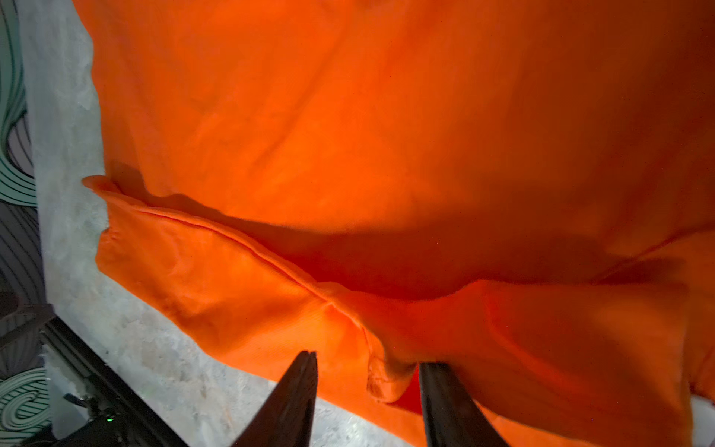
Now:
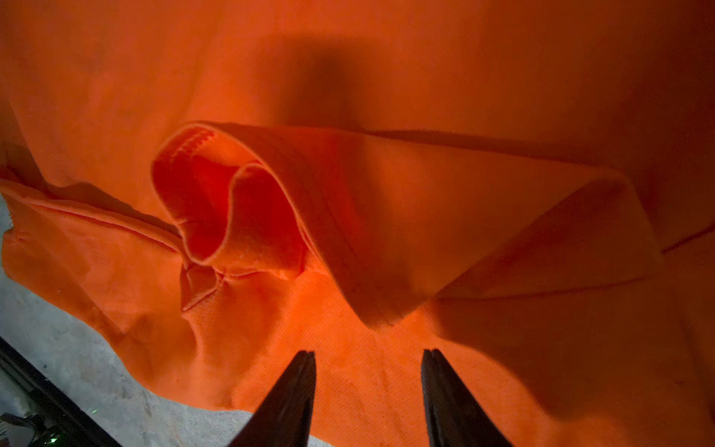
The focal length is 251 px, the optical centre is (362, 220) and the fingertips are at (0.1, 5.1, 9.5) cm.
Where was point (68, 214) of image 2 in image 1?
[165, 218]
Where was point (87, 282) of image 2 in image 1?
[172, 274]
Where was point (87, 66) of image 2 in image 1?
[200, 108]
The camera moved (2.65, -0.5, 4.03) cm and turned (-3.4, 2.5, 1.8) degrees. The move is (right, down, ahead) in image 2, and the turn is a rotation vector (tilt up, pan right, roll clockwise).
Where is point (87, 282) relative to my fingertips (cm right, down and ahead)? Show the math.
Match in image 1: (172, 274)
Lens distortion: small
With the camera's turn undone = (172, 274) rotated by (3.4, -2.5, -1.8) degrees = (158, 266)
Disparity in x = 158 - 87 = 71 px
Pixels from centre = 158 - 362 = -204 px
Depth = (focal length * move right - pixels from centre * move ahead) / disparity = (251 * 2.65 - (-204) * 4.03) / 71 = (665.15 - (-822.12)) / 71 = 1487.27 / 71 = 20.9 cm
Right of the camera ≈ -23.0 cm
Down from the camera ≈ 4.8 cm
From the fingertips = (right, down, depth) - fingertips = (-23.0, 4.8, 20.9) - (0.1, 5.1, 9.5) = (-23.1, -0.3, 11.4) cm
Between the fingers? no
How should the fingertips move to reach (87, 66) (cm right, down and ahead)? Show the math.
Match in image 1: (200, 108)
Lens distortion: small
With the camera's turn undone = (200, 108) rotated by (3.4, -2.5, -1.8) degrees = (175, 92)
Disparity in x = 175 - 87 = 88 px
Pixels from centre = 175 - 362 = -187 px
Depth = (focal length * move right - pixels from centre * move ahead) / disparity = (251 * 2.65 - (-187) * 4.03) / 88 = (665.15 - (-753.61)) / 88 = 1418.76 / 88 = 16.1 cm
Right of the camera ≈ -17.7 cm
Down from the camera ≈ -9.2 cm
From the fingertips = (right, down, depth) - fingertips = (-17.7, -9.2, 16.1) - (0.1, 5.1, 9.5) = (-17.8, -14.3, 6.6) cm
Between the fingers? no
